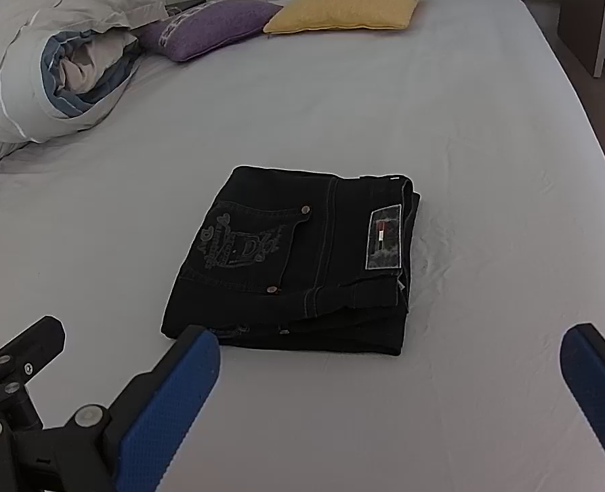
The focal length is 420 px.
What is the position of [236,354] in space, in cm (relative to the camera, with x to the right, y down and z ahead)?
(-6.3, 10.0, 37.4)

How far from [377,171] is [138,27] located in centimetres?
111.1

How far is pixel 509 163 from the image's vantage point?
0.490m

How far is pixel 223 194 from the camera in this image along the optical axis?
540mm

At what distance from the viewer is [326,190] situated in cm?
50.3

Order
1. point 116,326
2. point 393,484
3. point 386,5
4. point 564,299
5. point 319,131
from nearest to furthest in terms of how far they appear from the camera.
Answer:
point 393,484, point 564,299, point 116,326, point 319,131, point 386,5

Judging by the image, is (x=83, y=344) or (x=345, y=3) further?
(x=345, y=3)

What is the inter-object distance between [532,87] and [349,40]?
20.62 inches

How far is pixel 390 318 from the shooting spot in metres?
0.355

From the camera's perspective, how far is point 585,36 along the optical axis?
6.096 feet

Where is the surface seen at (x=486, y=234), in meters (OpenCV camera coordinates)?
(0.193, -0.010, 0.412)

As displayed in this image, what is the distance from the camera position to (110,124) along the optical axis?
87.0cm

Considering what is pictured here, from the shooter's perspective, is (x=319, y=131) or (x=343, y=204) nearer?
(x=343, y=204)

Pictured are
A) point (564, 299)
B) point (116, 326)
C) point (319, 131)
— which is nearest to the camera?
point (564, 299)

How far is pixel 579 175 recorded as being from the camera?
0.444m

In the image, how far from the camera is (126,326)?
0.422 meters

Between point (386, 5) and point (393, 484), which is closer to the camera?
point (393, 484)

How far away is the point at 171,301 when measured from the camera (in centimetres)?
42.0

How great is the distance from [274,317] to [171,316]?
0.112 m

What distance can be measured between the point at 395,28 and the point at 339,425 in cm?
101.6

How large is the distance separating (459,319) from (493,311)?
0.033 meters

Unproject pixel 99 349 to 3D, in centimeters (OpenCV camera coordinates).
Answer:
(-22.4, 11.3, 40.7)

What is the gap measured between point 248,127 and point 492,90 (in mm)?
441
